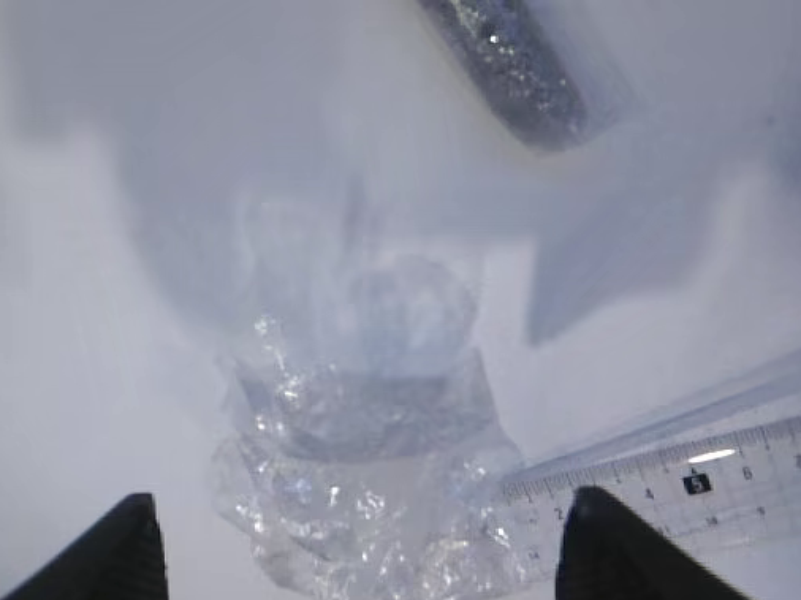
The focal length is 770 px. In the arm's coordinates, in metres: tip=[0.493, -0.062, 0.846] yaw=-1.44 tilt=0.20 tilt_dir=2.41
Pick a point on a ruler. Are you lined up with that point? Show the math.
Ruler: at (790, 475)
Spot straight below the gripper: (391, 333)
Offset right in the image: about 0.086 m
Offset up in the image: about -0.021 m
Image right, in the arm's axes = (cos(yaw), sin(yaw)) = (cos(-1.44), sin(-1.44)) = (0.130, -0.991)
Image up, in the arm's axes = (-sin(yaw), cos(yaw)) = (0.991, 0.130)
Move = offset right * image right + offset up * image up = 0.086 * (0.130, -0.991) + (-0.021) * (0.991, 0.130) = (-0.010, -0.088) m
Goal = tip + move = (0.493, -0.062) + (-0.010, -0.088) = (0.483, -0.150) m
Distance to move = sqrt((-0.010)^2 + (-0.088)^2) = 0.089 m
Lined up (within 0.02 m)? 0.089 >= 0.02, so no
